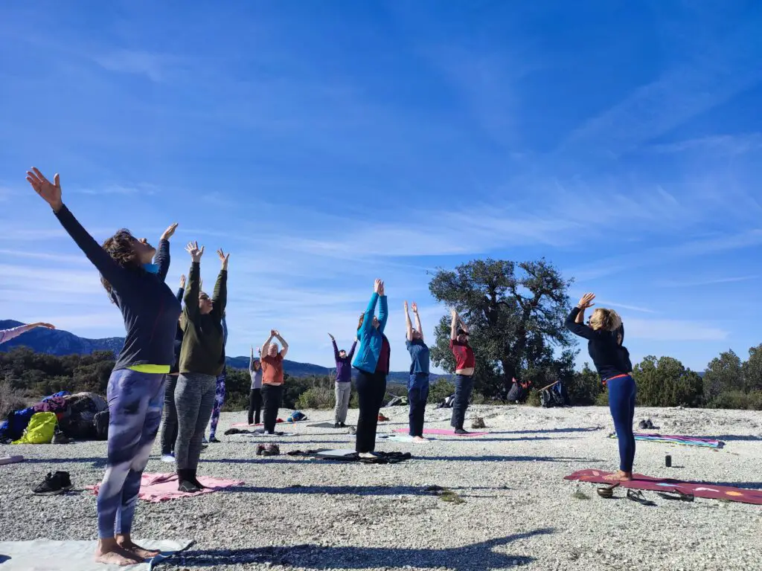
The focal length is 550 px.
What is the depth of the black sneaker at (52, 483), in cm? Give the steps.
Edge pixels: (32, 489), (71, 482)
Physical size across the view ≈ 38.2 cm
Size in pixels = √((71 − 32)² + (489 − 482)²) = 40 px
Depth = focal length × physical size / size in pixels = 550 × 38.2 / 40 = 525.2 cm
